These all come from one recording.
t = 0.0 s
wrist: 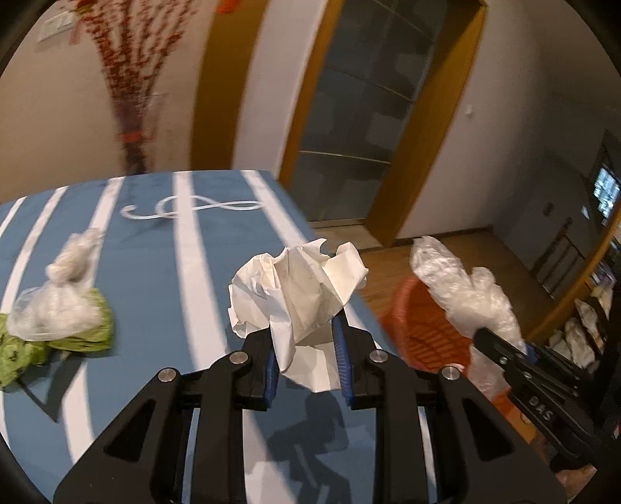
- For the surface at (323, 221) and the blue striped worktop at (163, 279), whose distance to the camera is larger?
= surface at (323, 221)
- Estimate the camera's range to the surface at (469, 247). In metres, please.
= 2.31
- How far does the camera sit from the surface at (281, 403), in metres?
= 0.15
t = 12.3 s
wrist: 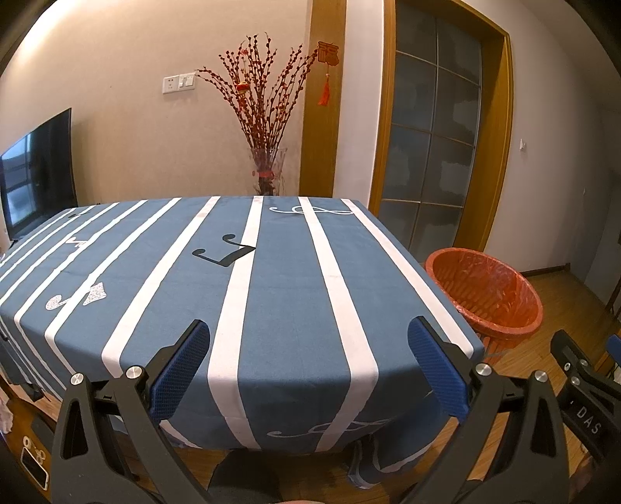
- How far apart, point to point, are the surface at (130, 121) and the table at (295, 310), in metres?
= 1.22
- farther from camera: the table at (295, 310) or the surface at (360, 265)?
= surface at (360, 265)
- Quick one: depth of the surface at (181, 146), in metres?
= 0.91
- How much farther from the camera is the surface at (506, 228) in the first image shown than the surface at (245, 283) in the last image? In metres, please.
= 2.65
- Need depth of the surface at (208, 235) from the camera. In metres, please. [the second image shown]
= 0.42
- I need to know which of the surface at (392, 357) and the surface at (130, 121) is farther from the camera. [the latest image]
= surface at (130, 121)
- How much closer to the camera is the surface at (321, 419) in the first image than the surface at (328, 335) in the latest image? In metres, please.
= 0.09
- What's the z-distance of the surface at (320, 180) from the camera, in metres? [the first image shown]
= 1.43
